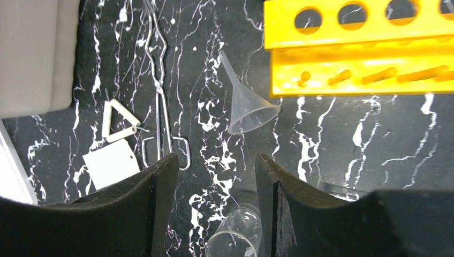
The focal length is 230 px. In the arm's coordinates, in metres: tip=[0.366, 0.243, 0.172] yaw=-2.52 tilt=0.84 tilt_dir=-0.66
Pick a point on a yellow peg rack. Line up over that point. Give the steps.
Yellow peg rack: pixel (379, 55)
Spot straight below the gripper: (256, 135)
Offset right in the image ≈ 0.130 m
Offset up in the image ≈ 0.087 m
Image right, in the arm's axes = (cos(yaw), sin(yaw)) = (cos(-2.52), sin(-2.52)) = (-0.813, -0.582)
Image up, in the arm's axes = (-sin(yaw), cos(yaw)) = (0.582, -0.813)
Move = offset right × image right + offset up × image up = 0.130 × (-0.813, -0.582) + 0.087 × (0.582, -0.813) = (-0.055, -0.146) m
Target = tip + move = (0.366, 0.243) + (-0.055, -0.146) = (0.311, 0.097) m
Length of the move = √((-0.055)² + (-0.146)²) = 0.156 m
Lined up to begin with (within 0.02 m)? 0.156 ≥ 0.02, so no
